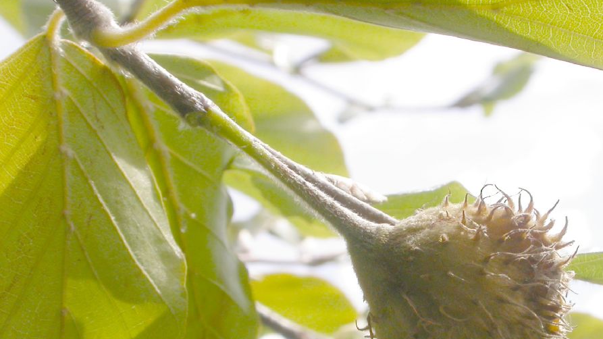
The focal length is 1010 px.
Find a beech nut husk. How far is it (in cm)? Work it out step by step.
Pixel: (466, 294)
Opposite edges: (368, 316), (570, 272)
Size in pixels = √((570 - 368)² + (316 - 272)²) = 207 px
True size ≈ 2.3 cm
Distance = focal length × true size / size in pixels = 1010 × 2.3 / 207 = 11.2 cm
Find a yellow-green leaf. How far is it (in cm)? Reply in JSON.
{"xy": [215, 299], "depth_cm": 13.1}
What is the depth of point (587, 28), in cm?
10.6
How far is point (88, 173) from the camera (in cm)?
11.1
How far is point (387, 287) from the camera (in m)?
0.109
